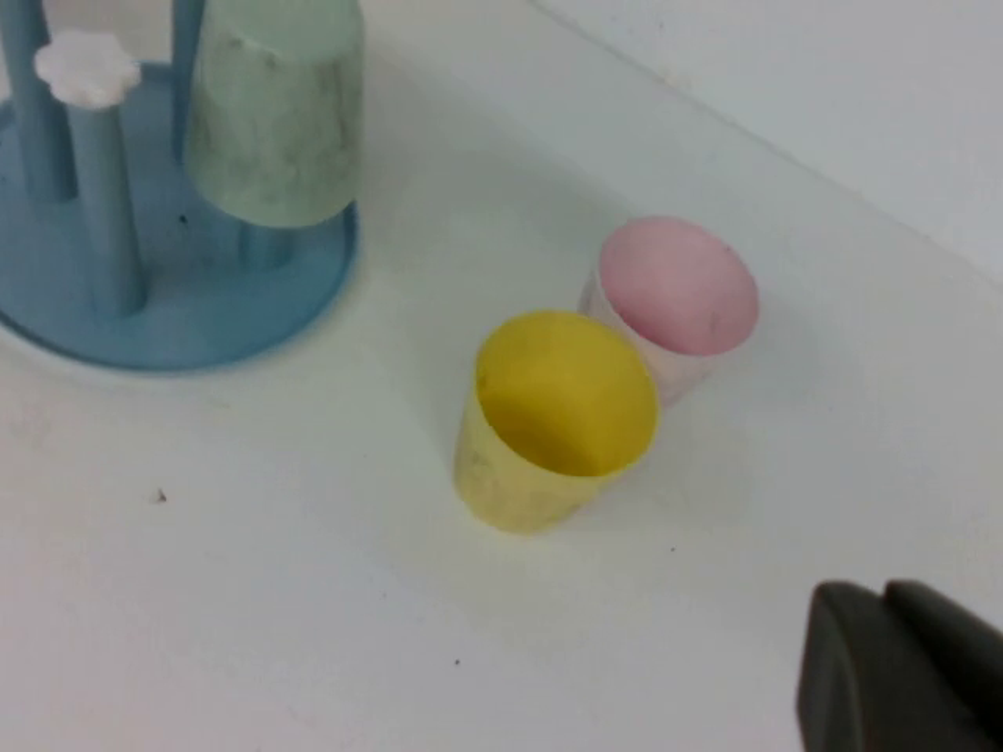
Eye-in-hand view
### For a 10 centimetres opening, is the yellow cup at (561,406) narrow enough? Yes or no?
yes

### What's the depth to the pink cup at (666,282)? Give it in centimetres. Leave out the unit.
44.6

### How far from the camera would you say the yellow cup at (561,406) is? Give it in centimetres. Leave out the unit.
42.0

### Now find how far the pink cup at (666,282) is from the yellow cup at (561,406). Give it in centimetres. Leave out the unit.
8.1

